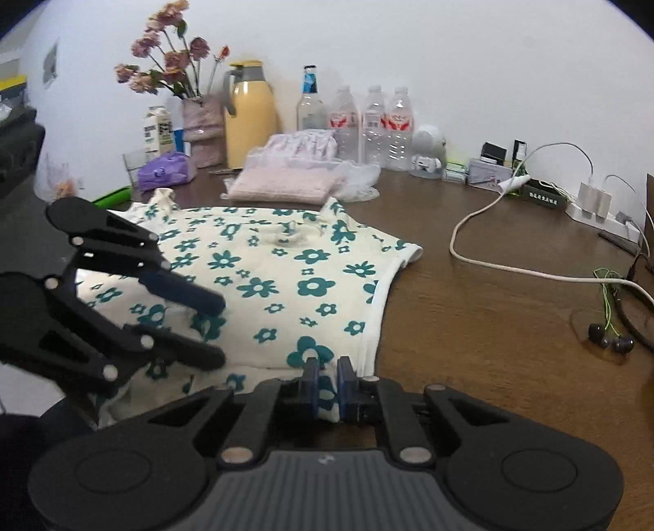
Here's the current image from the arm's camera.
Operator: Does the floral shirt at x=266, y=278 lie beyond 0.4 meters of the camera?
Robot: no
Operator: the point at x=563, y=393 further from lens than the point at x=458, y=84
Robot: no
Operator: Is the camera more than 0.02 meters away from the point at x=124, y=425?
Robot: yes
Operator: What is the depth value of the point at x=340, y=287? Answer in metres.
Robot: roughly 0.238 meters
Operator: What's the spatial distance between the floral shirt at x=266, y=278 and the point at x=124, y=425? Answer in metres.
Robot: roughly 0.200 meters
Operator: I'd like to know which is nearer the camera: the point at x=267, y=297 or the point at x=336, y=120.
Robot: the point at x=267, y=297
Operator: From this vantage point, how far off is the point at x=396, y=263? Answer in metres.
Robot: roughly 0.261 meters
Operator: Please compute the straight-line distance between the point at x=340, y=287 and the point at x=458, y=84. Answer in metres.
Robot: roughly 0.663 meters
